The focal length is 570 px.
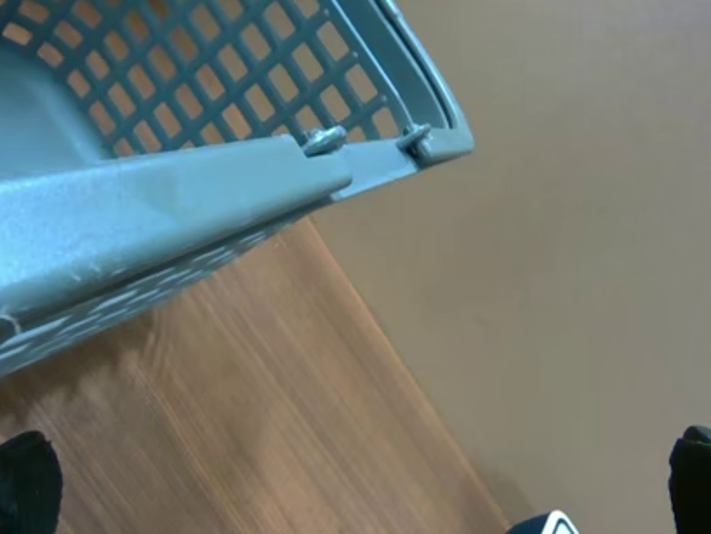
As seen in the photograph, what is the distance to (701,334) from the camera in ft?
2.01

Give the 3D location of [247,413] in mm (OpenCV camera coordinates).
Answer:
(-90, 123, 479)

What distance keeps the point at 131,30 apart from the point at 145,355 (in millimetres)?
241

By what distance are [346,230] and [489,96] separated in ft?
0.80

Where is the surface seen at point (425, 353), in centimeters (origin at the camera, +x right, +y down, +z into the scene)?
(9.1, 11.3, 73.6)

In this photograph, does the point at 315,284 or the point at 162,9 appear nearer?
the point at 162,9

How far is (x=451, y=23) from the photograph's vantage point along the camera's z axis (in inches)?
25.15

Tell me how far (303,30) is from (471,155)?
0.33 metres

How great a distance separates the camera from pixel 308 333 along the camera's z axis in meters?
0.61

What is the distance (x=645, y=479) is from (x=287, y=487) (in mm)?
460

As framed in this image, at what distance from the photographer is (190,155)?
89mm

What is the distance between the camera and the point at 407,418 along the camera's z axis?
2.222 feet

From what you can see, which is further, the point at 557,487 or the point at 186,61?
the point at 557,487

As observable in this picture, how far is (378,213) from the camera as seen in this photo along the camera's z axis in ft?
2.36

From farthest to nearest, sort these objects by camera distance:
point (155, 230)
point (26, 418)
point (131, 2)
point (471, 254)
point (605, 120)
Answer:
point (471, 254) → point (605, 120) → point (131, 2) → point (26, 418) → point (155, 230)

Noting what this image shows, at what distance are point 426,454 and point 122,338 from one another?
0.39 metres

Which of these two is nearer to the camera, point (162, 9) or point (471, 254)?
point (162, 9)

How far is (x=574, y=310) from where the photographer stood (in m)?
0.66

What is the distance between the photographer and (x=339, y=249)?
748 millimetres

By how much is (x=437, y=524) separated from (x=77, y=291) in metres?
0.62

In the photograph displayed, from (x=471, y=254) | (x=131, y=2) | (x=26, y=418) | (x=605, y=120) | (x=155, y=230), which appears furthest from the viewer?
(x=471, y=254)

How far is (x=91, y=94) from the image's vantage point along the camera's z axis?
438 mm

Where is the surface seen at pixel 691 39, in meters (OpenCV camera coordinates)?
(0.344, -0.233, 0.557)
